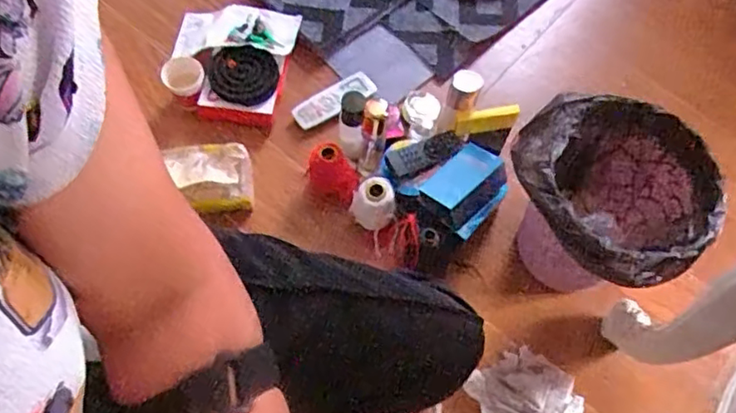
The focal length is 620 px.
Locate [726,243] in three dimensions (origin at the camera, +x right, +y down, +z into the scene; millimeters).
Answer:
(669, 70, 1150)

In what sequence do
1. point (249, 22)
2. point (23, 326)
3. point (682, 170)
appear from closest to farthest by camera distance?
point (23, 326), point (682, 170), point (249, 22)

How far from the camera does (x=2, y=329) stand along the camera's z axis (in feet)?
0.627

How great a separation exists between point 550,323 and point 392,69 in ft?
1.871

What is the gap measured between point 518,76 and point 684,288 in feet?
1.631

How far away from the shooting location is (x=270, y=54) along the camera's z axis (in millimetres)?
1141

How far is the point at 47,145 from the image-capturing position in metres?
0.196

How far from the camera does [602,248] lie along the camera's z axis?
2.549 ft

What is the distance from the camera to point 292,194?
3.646 feet

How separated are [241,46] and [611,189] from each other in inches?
27.56

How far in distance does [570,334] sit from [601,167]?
0.287m

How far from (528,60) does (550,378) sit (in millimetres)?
644

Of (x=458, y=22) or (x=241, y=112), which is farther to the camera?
(x=458, y=22)

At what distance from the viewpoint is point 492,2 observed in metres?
1.302

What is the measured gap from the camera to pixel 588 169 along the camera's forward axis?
969 mm

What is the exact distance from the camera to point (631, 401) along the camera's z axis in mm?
988

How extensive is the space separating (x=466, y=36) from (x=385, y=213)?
44.1 cm

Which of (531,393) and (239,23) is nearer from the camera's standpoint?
(531,393)

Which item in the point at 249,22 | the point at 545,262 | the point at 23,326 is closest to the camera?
the point at 23,326

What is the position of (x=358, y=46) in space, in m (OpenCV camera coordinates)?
(-0.019, -0.323, 1.251)

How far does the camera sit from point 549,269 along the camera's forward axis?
104.5 cm

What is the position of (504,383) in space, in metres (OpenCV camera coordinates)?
(0.208, 0.270, 0.944)

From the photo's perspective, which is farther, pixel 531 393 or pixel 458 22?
pixel 458 22
